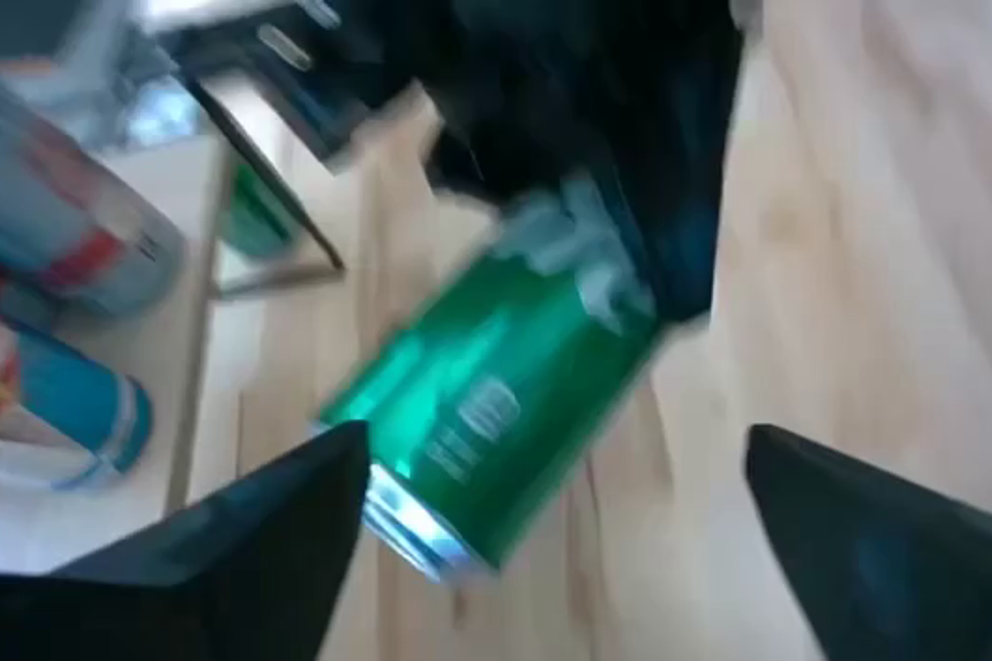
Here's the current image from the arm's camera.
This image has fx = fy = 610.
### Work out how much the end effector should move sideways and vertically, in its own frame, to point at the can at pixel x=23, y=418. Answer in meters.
It's 0.168 meters left and 0.035 meters down.

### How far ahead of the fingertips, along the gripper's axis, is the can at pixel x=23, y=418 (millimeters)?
79 millimeters or so.

